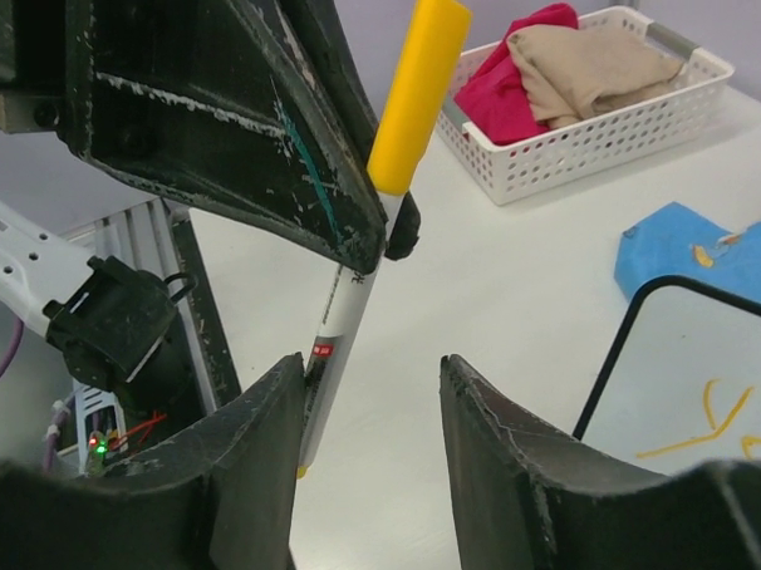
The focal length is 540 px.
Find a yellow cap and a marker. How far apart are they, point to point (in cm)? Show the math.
Yellow cap: at (404, 153), depth ≈ 12.0 cm
Marker: at (437, 32), depth ≈ 10.6 cm
Difference across the image ≈ 2.1 cm
Depth difference = 12.0 - 10.6 = 1.4 cm
Straight-line distance = √(difference across the image² + depth difference²) = √(2.1² + 1.4²) = 2.5 cm
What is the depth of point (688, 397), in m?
0.283
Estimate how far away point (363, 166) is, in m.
0.128
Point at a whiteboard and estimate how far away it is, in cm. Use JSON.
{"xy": [730, 383], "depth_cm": 27.0}
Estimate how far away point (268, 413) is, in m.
0.100
